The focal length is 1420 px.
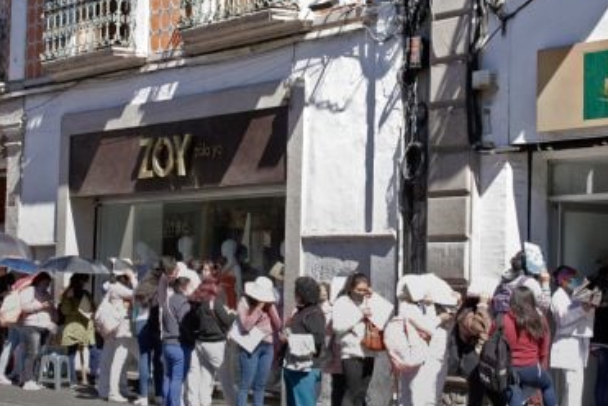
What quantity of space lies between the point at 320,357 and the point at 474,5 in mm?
3920

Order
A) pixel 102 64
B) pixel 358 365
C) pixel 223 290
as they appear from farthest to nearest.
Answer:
pixel 102 64 > pixel 223 290 > pixel 358 365

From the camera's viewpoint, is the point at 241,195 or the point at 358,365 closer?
the point at 358,365

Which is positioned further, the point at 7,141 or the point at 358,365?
the point at 7,141

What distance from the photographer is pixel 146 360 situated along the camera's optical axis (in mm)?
16364

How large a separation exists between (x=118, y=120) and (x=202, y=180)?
6.70 feet

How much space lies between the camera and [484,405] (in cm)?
1377

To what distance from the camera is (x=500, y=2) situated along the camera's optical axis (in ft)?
46.1

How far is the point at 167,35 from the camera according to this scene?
731 inches

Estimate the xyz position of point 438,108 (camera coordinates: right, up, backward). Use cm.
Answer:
(138, 97, -1462)

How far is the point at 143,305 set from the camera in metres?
16.5

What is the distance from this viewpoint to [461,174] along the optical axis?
14277mm

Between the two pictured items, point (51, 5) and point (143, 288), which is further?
point (51, 5)

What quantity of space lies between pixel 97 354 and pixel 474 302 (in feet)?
23.1

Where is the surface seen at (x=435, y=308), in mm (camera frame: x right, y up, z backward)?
(1192, -961, -12946)

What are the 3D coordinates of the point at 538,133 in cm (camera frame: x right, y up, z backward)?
(225, 67, -1366)

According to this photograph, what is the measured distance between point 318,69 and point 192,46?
227 centimetres

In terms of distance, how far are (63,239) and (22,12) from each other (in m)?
3.71

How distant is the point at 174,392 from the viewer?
49.2ft

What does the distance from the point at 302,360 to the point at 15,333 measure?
23.5 feet

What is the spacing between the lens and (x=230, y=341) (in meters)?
14.4

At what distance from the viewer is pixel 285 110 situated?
16728 millimetres

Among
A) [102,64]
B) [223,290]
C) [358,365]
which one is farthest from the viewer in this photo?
[102,64]
